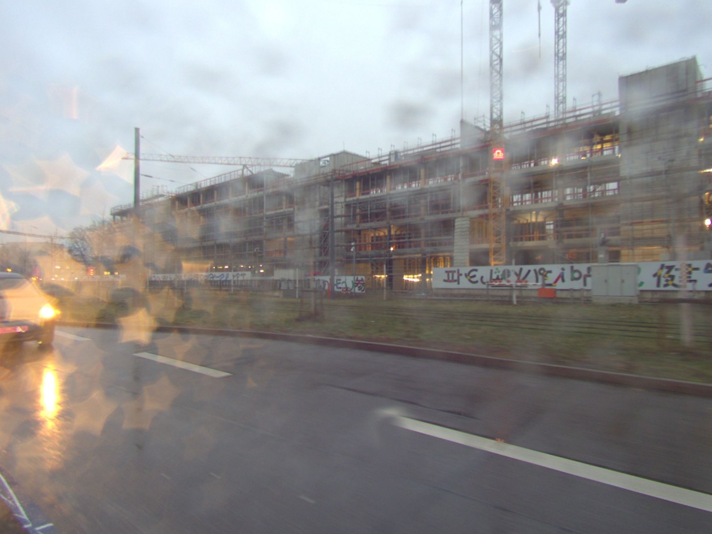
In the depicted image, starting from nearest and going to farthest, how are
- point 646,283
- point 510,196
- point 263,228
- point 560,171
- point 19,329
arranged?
point 19,329, point 646,283, point 560,171, point 510,196, point 263,228

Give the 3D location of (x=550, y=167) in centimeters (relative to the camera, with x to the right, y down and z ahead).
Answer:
(1938, -966, 4420)

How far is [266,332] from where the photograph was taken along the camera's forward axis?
35.6ft

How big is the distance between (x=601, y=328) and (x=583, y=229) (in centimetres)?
3137

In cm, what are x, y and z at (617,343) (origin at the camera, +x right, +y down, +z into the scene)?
(603, 172, 1022)

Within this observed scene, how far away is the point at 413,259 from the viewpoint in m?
53.2

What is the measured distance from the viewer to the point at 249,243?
251ft

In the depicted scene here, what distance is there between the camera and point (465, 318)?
1767 cm

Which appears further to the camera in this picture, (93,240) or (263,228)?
(263,228)

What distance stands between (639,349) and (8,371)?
12.6 metres

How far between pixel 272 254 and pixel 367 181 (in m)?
23.1

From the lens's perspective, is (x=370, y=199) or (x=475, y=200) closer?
(x=475, y=200)

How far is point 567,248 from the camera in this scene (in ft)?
143

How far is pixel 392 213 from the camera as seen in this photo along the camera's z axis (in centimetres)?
6754

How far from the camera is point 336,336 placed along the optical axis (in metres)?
10.3

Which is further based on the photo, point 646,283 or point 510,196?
point 510,196

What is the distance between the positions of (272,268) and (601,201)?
171 feet

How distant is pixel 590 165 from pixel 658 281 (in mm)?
14189

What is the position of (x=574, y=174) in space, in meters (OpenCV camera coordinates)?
(22.14, -9.13, 44.91)

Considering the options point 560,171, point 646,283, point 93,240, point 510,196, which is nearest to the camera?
point 93,240

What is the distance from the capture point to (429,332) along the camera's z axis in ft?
40.5

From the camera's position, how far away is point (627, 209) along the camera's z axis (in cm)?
3954

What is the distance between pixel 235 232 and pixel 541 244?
53.3 metres
